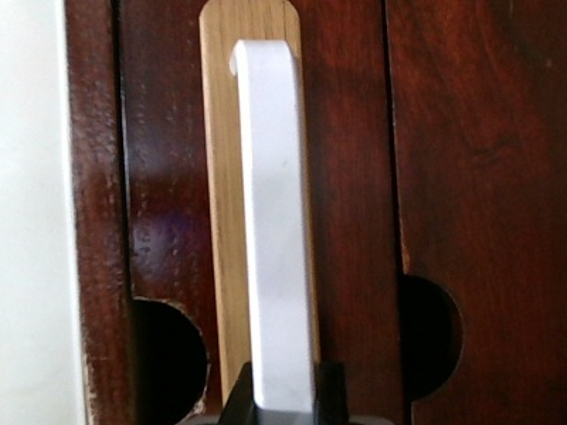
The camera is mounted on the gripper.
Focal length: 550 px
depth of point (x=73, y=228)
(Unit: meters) Point (x=73, y=228) sits about 0.160 meters away.
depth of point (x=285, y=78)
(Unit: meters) Looks like 0.140 meters.
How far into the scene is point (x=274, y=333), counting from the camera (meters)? 0.140 meters, roughly.
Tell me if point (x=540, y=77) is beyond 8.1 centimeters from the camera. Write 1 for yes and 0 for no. 1
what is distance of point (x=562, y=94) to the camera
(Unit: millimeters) Close to 176 millimeters.
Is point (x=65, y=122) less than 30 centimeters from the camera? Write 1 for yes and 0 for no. 1
